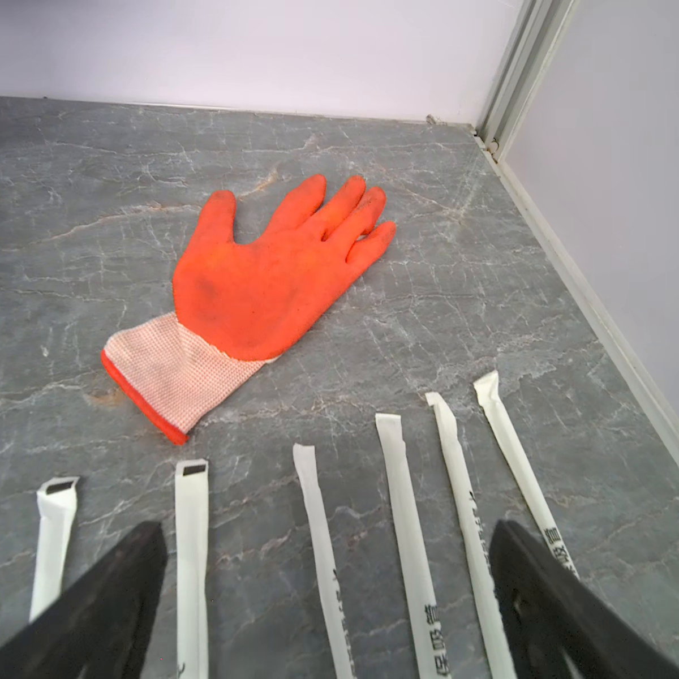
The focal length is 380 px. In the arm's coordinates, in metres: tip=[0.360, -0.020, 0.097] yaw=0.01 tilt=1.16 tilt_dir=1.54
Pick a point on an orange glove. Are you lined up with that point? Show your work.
Orange glove: pixel (255, 293)
Going straight down, the gripper lands at: (308, 595)
Gap right in the picture ≈ -0.038 m
Gap up in the picture ≈ 0.143 m
Picture right, in the arm's axes = (cos(yaw), sin(yaw)) = (cos(0.01), sin(0.01)) = (1.000, 0.010)
Picture up, in the arm's axes = (-sin(yaw), cos(yaw)) = (-0.010, 1.000)
Move = gap right × picture right + gap up × picture up = -0.038 × (1.000, 0.010) + 0.143 × (-0.010, 1.000) = (-0.039, 0.143) m
Goal = tip + move = (0.360, -0.020) + (-0.039, 0.143) = (0.321, 0.123) m
Length of the move = √((-0.039)² + 0.143²) = 0.148 m
Lined up (within 0.02 m)? 0.148 ≥ 0.02, so no
